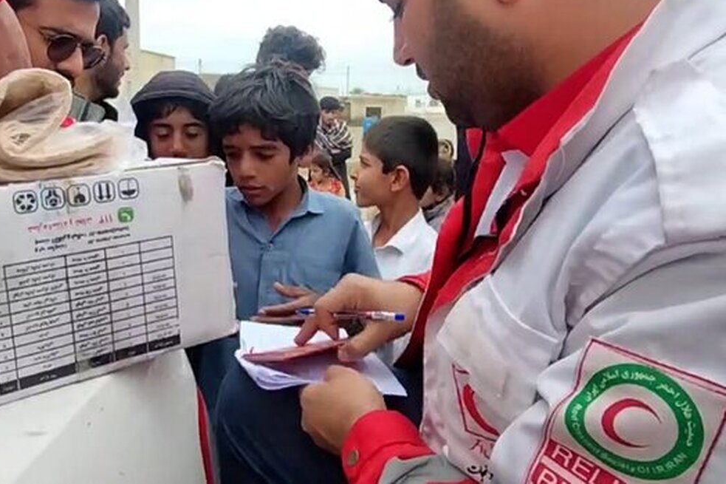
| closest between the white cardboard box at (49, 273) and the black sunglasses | white cardboard box |
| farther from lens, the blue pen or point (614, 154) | blue pen |
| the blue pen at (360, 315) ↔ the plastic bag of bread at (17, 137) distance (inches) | 22.7 |
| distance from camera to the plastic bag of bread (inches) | 43.9 |
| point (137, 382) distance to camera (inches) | 47.3 |
